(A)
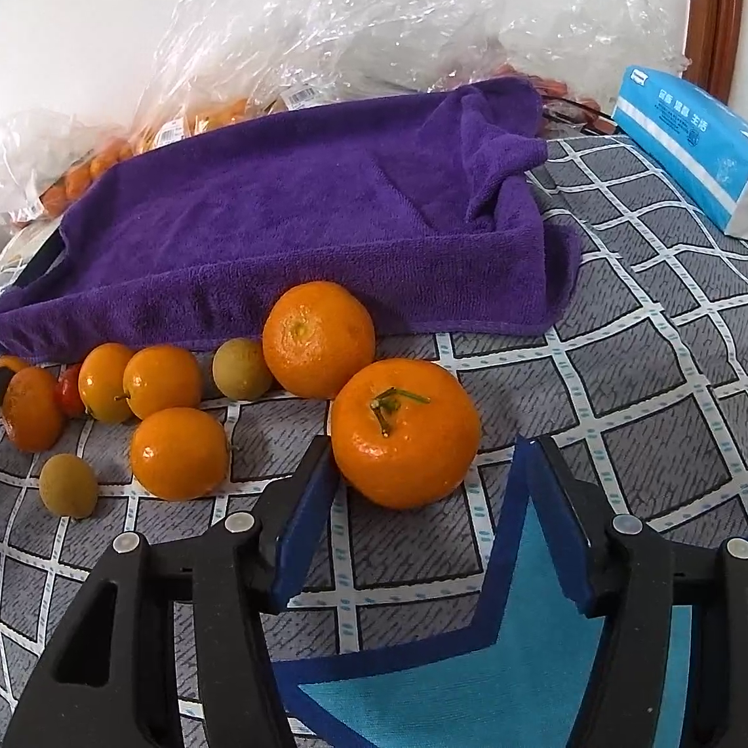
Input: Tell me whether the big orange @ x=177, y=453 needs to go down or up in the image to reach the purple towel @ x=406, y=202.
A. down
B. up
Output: B. up
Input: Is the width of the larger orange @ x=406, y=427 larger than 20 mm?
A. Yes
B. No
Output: A. Yes
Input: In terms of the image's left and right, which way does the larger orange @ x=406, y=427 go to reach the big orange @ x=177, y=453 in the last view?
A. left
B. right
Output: A. left
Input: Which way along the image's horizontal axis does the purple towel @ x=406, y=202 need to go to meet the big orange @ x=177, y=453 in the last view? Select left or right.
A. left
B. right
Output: A. left
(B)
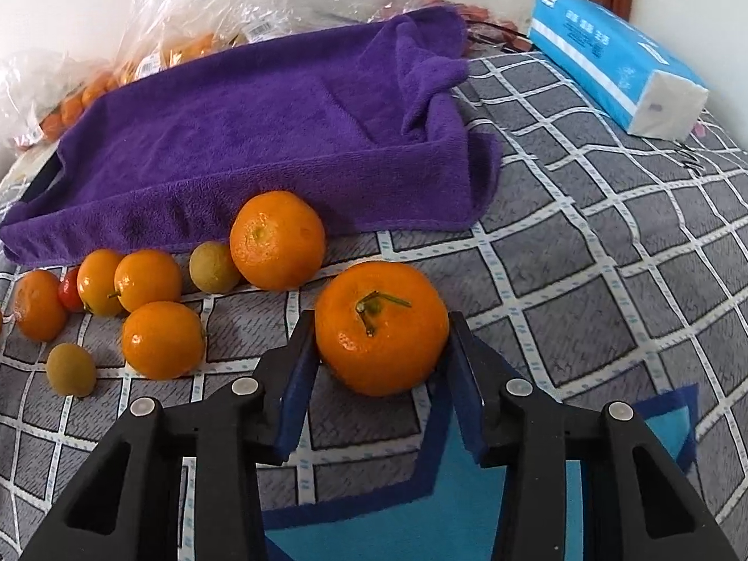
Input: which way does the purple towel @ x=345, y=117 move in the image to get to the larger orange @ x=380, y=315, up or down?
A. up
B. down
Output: B. down
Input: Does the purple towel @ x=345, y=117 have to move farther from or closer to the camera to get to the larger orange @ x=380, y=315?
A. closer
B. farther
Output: A. closer
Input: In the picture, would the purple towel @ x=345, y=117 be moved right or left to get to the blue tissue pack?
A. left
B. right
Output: B. right
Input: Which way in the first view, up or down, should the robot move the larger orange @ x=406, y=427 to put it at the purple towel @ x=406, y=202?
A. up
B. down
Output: A. up
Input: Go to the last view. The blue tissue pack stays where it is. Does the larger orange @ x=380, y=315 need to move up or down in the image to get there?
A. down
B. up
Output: B. up
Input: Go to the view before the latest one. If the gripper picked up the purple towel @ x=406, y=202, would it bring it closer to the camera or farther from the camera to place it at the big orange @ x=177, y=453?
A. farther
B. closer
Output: B. closer
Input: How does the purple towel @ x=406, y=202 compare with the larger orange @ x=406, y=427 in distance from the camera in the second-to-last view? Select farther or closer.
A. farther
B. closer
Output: A. farther
